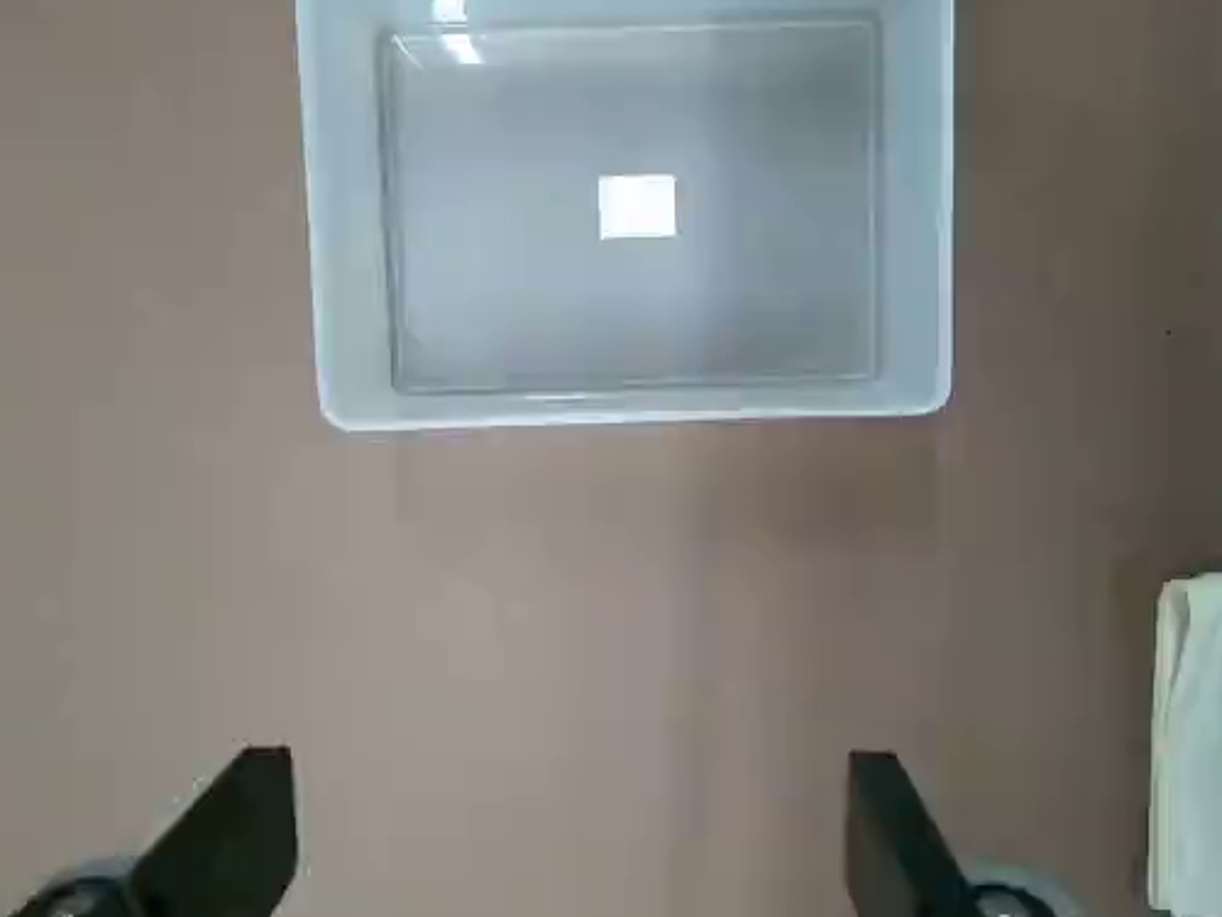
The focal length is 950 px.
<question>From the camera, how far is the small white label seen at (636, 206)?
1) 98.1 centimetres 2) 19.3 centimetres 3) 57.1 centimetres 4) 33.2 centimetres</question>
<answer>3</answer>
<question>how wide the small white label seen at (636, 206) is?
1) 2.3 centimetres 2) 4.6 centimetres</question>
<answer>2</answer>
